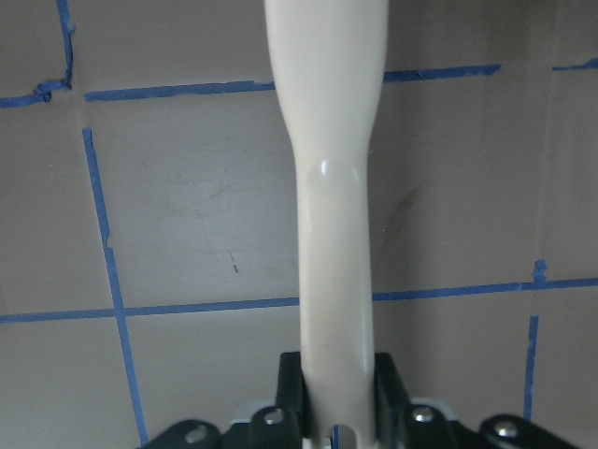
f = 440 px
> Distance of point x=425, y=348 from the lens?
52.0 centimetres
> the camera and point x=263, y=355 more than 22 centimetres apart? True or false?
true
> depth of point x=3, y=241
47.4 centimetres
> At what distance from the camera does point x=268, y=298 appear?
49.8 centimetres
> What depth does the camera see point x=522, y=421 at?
10.3 centimetres
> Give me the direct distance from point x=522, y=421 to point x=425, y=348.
43.7 centimetres
